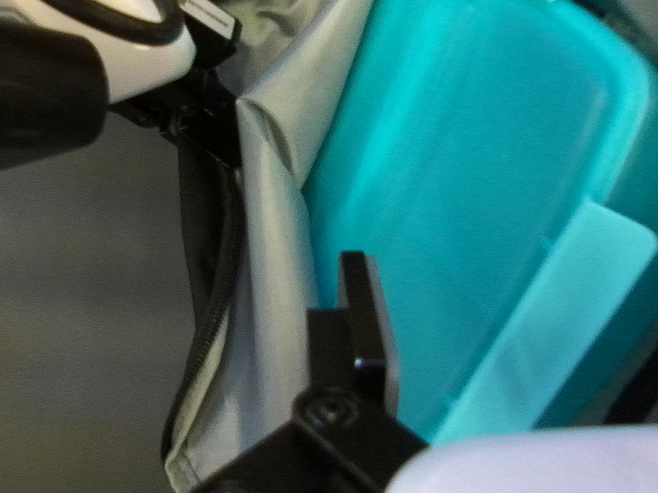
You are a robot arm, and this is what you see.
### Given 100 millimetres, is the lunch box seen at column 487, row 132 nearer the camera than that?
No.

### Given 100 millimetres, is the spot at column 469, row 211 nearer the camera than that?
No.

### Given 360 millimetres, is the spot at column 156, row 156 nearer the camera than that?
No.

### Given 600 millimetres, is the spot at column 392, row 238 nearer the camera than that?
Yes.

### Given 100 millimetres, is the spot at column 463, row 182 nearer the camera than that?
No.

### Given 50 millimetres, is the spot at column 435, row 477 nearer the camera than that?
No.

